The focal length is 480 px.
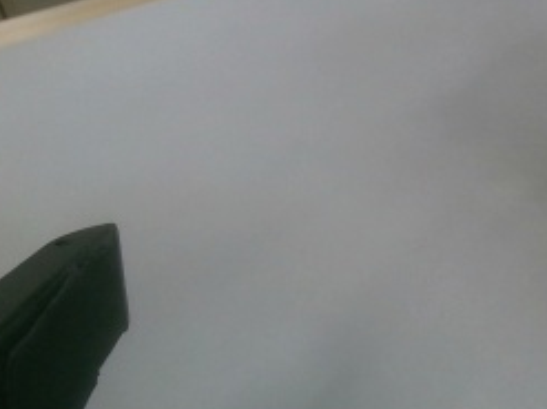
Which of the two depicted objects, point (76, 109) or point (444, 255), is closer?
point (444, 255)

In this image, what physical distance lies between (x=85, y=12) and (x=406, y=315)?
0.413m

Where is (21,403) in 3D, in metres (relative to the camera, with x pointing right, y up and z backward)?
(-0.033, -0.026, -0.064)

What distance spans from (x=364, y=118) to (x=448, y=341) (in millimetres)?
150

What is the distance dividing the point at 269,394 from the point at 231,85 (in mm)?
211

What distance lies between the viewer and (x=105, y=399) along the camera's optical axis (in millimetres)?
169

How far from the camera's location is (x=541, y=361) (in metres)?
0.173

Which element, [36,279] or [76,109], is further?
[76,109]

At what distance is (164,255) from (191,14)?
0.844ft

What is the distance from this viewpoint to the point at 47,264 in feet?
0.256

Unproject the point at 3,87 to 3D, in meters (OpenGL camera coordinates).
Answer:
(-0.176, 0.076, -0.321)

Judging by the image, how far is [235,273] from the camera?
0.682 ft

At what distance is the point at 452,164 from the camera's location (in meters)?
0.256

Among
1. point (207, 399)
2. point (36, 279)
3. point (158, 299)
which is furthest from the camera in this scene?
point (158, 299)

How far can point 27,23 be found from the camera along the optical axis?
44.1 centimetres

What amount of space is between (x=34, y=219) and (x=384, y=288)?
16.7 cm

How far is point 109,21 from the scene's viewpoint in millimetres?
392

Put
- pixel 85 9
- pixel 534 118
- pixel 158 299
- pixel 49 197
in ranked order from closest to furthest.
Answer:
1. pixel 158 299
2. pixel 49 197
3. pixel 534 118
4. pixel 85 9

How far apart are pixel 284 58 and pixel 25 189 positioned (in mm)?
190

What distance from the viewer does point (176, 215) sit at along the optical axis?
0.234 m

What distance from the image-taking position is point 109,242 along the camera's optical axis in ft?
0.288

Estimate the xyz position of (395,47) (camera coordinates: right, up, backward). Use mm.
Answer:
(90, 116, -354)

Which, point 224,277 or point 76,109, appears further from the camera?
point 76,109
